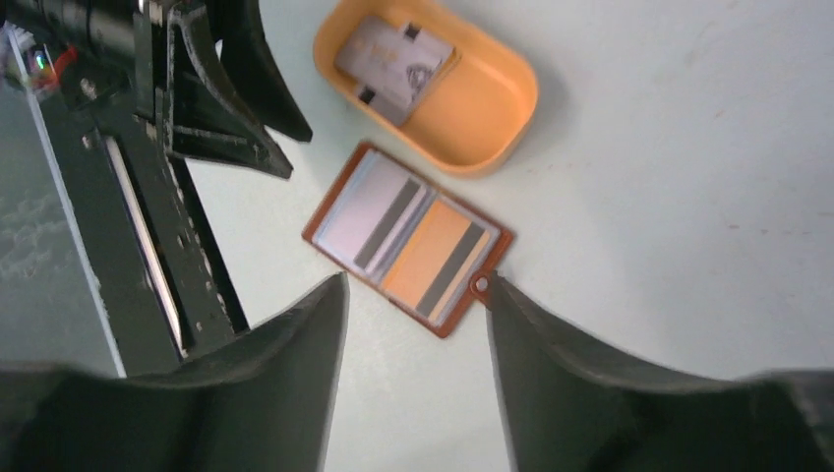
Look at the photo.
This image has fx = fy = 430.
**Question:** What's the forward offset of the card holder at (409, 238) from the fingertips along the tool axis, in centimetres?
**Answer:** 13.9

